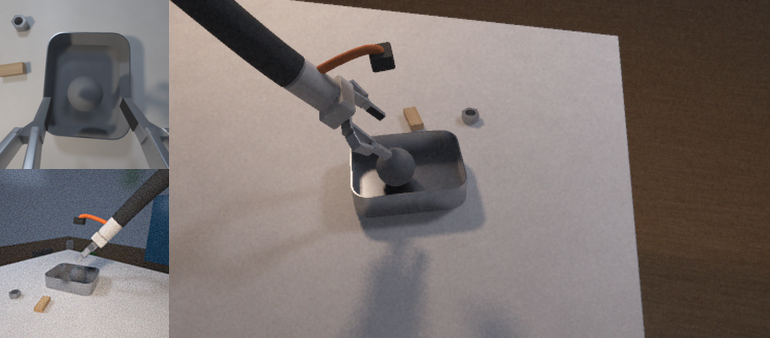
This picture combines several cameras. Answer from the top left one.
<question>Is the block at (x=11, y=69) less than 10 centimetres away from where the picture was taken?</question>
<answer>Nope.</answer>
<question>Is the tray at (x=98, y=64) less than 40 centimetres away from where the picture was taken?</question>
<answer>Yep.</answer>
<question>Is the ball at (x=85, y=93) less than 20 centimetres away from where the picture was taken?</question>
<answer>Yep.</answer>
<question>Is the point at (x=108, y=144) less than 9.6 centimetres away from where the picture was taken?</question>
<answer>Nope.</answer>
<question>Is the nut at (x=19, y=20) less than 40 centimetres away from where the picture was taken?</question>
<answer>Yep.</answer>
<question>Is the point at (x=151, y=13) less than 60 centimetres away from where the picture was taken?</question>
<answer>Yep.</answer>
